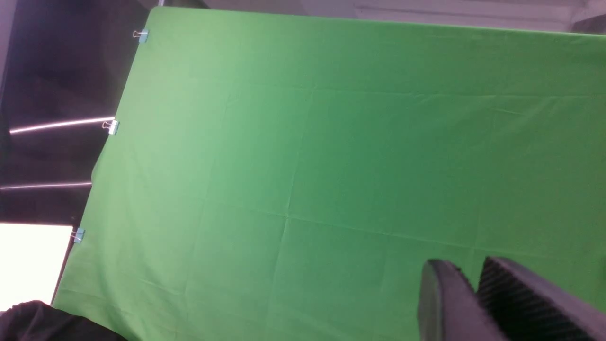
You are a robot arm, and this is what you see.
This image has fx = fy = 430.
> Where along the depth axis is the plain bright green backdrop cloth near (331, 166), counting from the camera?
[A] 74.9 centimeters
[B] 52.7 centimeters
A
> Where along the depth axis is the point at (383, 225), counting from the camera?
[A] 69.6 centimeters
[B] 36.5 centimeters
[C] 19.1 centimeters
A
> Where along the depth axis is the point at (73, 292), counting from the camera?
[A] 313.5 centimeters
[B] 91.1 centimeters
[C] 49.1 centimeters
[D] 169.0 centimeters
B
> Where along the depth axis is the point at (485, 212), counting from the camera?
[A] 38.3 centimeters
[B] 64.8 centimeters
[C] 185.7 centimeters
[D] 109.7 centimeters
B
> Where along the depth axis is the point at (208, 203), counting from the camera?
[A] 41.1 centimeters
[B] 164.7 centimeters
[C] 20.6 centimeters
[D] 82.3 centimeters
D
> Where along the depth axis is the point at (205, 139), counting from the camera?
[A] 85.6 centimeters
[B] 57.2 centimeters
A
